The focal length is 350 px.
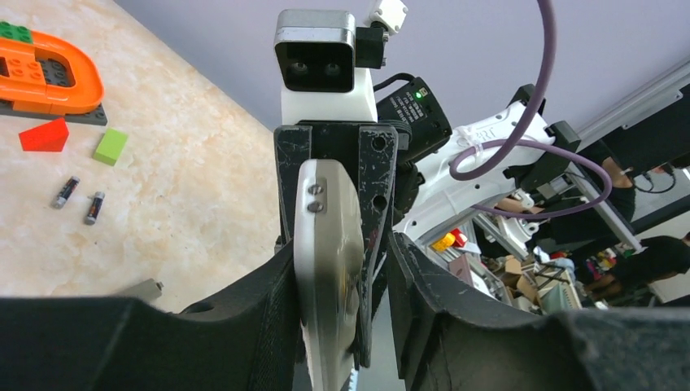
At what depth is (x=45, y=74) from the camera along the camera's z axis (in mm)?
444

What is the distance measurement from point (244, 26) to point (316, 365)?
2.353 ft

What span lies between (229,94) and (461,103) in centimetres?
50.3

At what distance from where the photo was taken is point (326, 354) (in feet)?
0.417

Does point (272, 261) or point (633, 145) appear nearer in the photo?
point (272, 261)

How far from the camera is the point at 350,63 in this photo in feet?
0.622

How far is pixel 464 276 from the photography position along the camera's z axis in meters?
0.903

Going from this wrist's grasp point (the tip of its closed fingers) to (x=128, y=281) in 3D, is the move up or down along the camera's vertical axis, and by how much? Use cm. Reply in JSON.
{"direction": "down", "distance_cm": 7.7}

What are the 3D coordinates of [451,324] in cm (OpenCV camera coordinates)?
(2.2, 2.8, 7.5)

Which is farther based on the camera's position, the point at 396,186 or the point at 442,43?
the point at 442,43

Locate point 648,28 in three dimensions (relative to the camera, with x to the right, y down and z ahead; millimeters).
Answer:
(531, -299, 621)

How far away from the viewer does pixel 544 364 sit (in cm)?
4.5

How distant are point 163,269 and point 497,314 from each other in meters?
0.440

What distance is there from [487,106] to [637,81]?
0.918 ft

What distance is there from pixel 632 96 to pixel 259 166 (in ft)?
2.462

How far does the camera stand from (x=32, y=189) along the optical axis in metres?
0.374

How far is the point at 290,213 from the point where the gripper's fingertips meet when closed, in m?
0.056

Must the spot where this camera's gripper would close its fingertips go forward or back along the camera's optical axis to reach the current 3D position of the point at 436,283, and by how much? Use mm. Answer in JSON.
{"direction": "back", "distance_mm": 51}

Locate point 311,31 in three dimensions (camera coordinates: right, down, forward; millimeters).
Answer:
(-20, -83, 178)

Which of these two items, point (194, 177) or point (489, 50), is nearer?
point (194, 177)

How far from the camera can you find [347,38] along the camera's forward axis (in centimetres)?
17.7

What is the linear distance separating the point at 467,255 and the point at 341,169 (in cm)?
91.1

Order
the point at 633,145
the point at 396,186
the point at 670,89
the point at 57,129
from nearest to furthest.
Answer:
the point at 396,186 < the point at 57,129 < the point at 670,89 < the point at 633,145

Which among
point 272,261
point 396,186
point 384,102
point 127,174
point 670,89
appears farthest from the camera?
point 670,89

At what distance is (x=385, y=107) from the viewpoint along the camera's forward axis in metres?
0.282

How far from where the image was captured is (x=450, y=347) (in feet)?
0.254

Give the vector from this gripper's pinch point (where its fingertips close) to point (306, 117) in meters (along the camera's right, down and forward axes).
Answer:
(-0.028, -0.068, 0.070)
